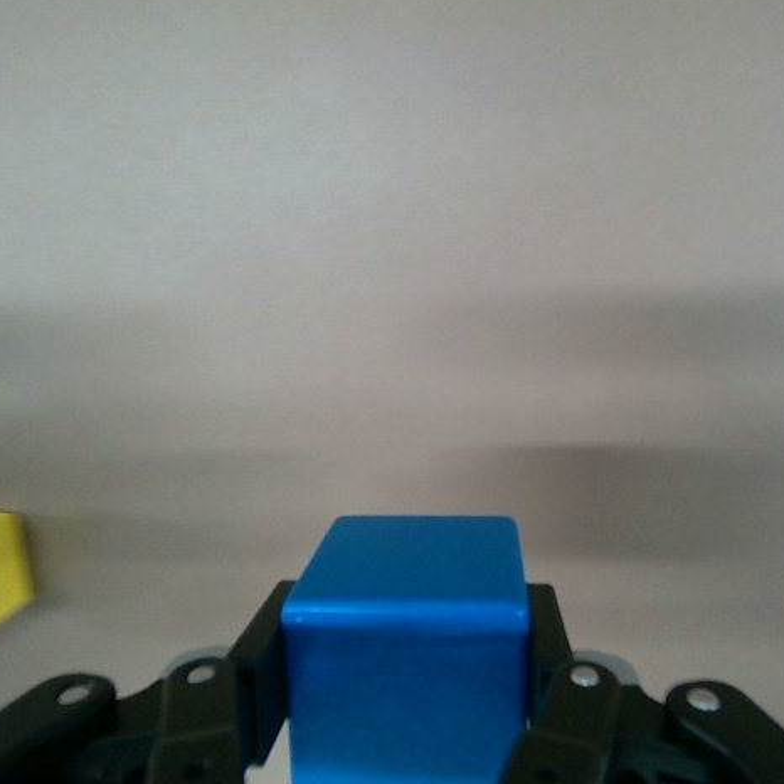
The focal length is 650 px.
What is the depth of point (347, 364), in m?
0.29
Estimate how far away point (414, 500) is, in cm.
30.6
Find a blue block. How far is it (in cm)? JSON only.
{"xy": [407, 608], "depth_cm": 12.8}
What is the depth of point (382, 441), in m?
0.30
